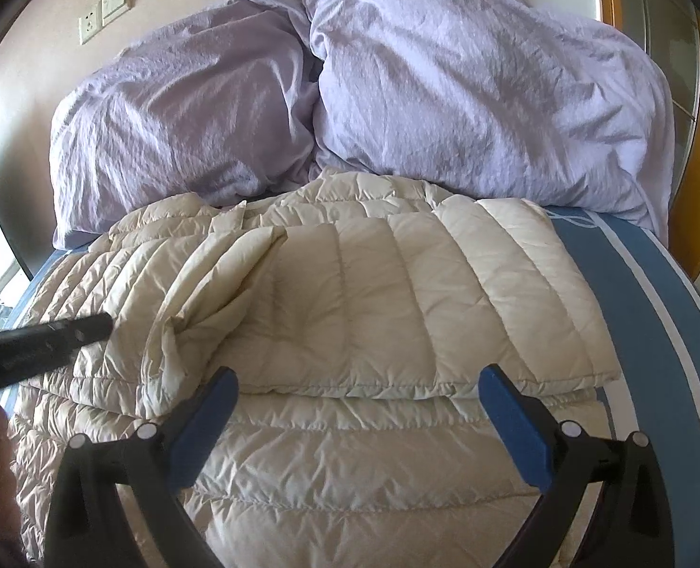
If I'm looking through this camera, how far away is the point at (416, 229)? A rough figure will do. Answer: 22 centimeters
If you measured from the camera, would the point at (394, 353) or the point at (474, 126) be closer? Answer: The point at (394, 353)
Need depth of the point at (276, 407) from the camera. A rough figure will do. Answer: 13 centimeters
